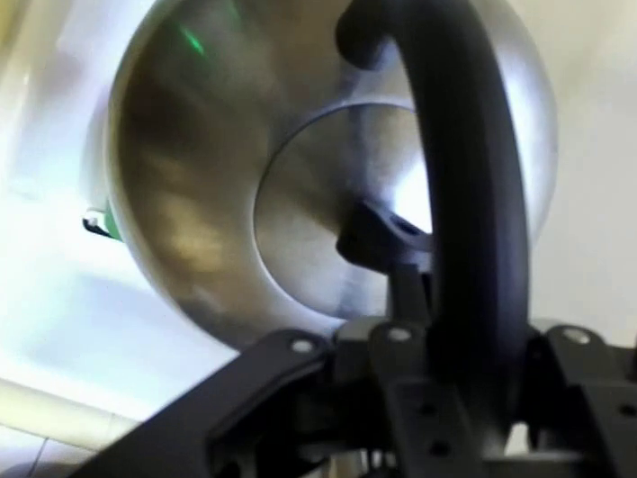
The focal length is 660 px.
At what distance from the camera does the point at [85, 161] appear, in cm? It's roughly 41.8 centimetres from the lens.
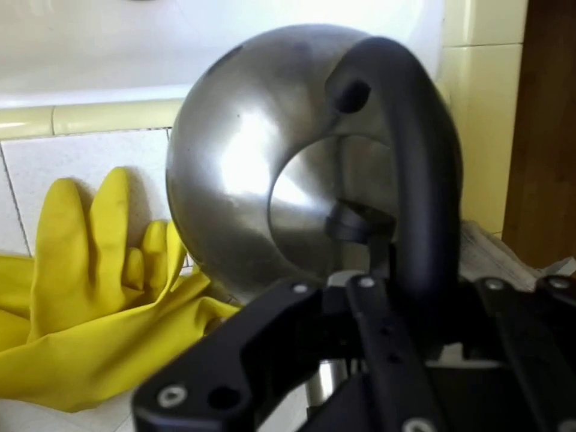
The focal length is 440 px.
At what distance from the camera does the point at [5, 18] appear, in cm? It's roughly 43.0 centimetres from the lens.
